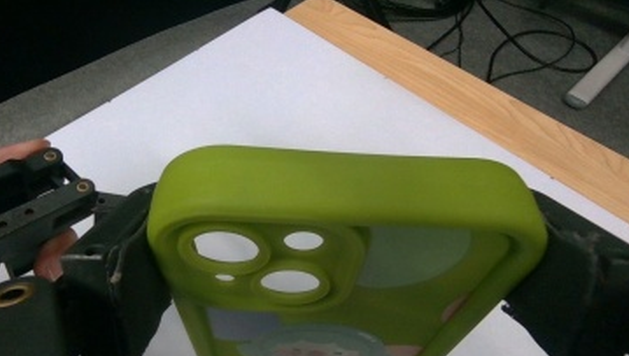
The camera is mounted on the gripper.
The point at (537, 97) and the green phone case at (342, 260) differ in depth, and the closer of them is the green phone case at (342, 260).
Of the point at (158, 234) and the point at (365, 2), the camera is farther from the point at (365, 2).
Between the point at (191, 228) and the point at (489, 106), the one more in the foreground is the point at (191, 228).
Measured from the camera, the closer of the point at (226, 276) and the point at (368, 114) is the point at (226, 276).
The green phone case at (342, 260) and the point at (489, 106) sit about 43.8 cm from each other.
